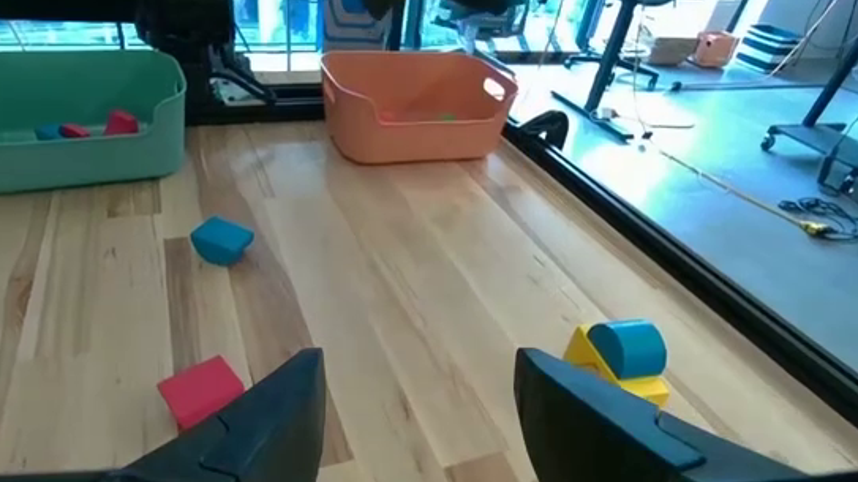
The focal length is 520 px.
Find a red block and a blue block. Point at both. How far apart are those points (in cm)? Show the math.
Red block: pixel (204, 387), depth ≈ 27.8 cm
Blue block: pixel (222, 239), depth ≈ 38.4 cm
Gap across the image ≈ 9.2 cm
Depth gap = 38.4 - 27.8 = 10.6 cm
Straight-line distance = √(gap across the image² + depth gap²) = √(9.2² + 10.6²) = 14.0 cm
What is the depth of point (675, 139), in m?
2.997
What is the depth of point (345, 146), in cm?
54.2
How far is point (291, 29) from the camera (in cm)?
329.0
